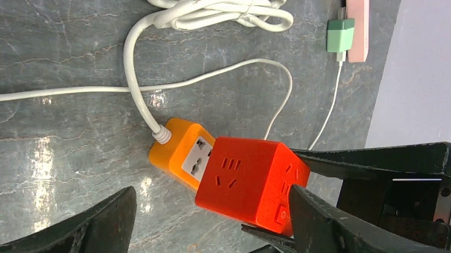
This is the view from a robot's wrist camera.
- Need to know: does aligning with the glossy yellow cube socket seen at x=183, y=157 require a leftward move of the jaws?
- Yes
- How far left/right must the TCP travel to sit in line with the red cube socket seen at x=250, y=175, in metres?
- About 0.026m to the right.
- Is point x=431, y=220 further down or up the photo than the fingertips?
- Point x=431, y=220 is further down in the photo.
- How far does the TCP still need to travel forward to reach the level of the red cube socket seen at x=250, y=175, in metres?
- About 0.040m.
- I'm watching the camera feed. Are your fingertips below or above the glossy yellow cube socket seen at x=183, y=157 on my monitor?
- The fingertips appear below the glossy yellow cube socket seen at x=183, y=157 in the 2D image.
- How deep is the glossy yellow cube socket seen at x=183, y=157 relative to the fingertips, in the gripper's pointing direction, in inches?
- Approx. 3.2in.
